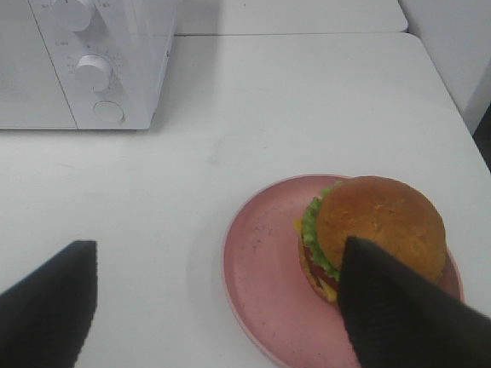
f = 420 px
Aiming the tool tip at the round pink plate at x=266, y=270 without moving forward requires 5cm right and 18cm down.
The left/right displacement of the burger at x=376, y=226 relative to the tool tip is 12cm right.
